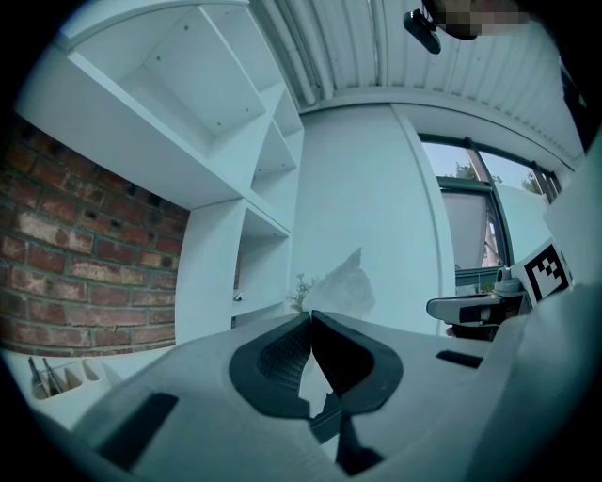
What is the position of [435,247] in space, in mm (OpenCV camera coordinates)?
(726, 31, 616)

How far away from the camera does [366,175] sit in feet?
2.78

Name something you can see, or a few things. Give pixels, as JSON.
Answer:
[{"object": "tissue", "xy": [344, 280]}]

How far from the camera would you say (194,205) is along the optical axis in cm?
33.9

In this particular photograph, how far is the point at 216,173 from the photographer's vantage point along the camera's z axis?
8.74 inches

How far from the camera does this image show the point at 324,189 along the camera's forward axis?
36.15 inches

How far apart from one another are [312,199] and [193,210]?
71.6 centimetres

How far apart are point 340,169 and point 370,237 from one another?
521mm

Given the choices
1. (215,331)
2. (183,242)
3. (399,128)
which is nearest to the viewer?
(215,331)

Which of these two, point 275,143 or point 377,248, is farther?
point 377,248

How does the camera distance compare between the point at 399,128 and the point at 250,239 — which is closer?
the point at 250,239

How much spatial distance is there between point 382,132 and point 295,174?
0.94m

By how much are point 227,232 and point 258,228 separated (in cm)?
17.4

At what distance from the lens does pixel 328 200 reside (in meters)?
0.89

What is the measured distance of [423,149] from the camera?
29.62 inches

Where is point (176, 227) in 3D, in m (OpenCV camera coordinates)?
(-0.417, -0.046, 0.372)

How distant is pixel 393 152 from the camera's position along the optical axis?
0.83 meters

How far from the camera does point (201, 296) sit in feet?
0.90
